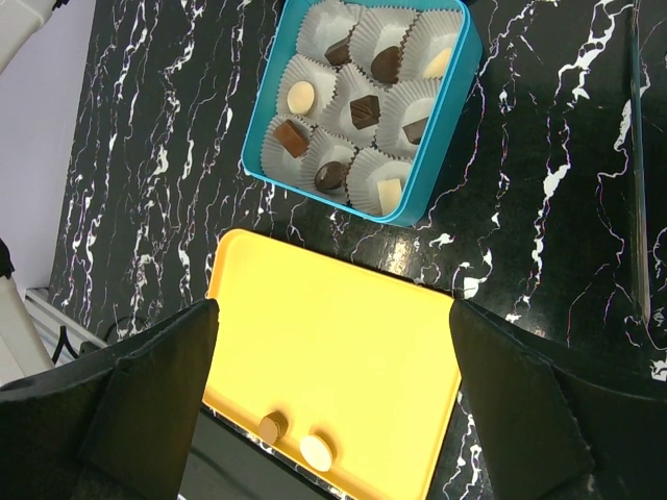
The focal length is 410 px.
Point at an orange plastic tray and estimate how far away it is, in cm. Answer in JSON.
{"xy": [335, 344], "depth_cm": 42.1}
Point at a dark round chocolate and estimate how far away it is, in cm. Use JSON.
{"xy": [329, 177], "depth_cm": 40.2}
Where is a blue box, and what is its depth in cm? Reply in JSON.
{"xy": [466, 52], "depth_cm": 32.0}
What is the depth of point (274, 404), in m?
0.46
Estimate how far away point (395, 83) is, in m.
0.37
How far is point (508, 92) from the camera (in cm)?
34.2
